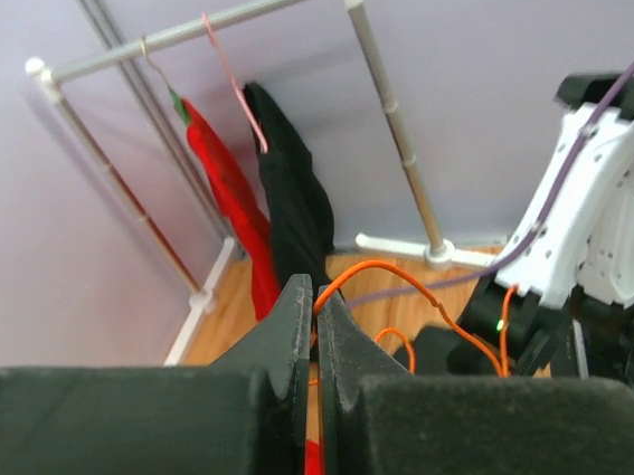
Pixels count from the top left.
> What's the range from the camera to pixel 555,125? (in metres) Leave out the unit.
0.796
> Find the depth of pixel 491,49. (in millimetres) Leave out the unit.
734
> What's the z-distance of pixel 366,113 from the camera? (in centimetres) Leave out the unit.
85.6
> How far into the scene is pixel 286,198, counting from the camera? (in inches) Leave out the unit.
24.7
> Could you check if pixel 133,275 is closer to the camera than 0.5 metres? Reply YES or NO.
NO.
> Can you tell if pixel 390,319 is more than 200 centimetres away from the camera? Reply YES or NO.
NO.
